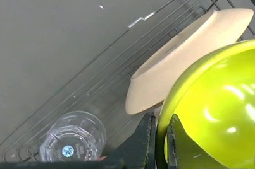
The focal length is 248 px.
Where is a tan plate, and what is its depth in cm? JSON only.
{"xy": [189, 57], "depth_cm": 24.0}
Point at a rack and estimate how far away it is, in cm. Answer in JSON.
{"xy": [164, 6], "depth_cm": 43.1}
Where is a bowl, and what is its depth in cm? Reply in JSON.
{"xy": [252, 100], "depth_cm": 16.8}
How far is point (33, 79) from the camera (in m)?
0.389
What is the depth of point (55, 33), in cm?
39.7
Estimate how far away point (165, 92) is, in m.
0.237
